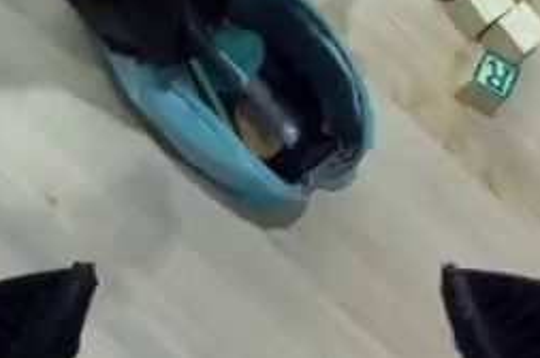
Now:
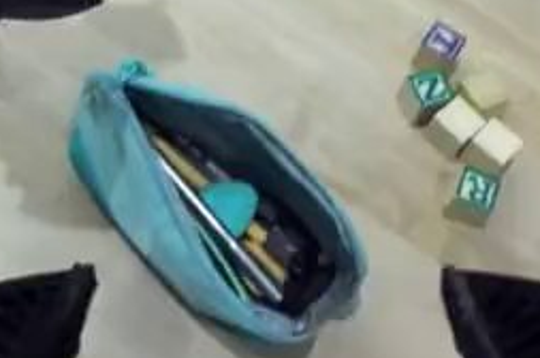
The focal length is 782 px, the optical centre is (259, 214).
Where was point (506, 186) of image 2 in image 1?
[525, 75]
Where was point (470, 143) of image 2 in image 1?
[495, 26]
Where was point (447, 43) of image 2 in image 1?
out of view
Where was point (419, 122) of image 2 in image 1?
out of view
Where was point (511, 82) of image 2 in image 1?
out of view
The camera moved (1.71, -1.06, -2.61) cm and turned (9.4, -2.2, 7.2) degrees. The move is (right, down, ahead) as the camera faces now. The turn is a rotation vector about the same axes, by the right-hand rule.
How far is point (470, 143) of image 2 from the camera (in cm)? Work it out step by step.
Same point in image 1: (495, 26)
Lens distortion: small
With the camera's turn undone = (495, 26) rotated by (-9.4, 2.2, -7.2) degrees = (504, 127)
Shift in x = 504 - 470 = 34 px
Pixels from centre = 504 - 259 = 245 px
Depth = (focal length × move right - pixels from centre × move ahead) / shift = (782 × 1.71 - 245 × (-2.61)) / 34 = (1337.22 - (-639.45)) / 34 = 1976.67 / 34 = 58.1 cm
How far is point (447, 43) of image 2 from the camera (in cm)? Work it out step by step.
Same point in image 1: out of view, so can't triangulate
Depth by eye ≈ 61.2 cm
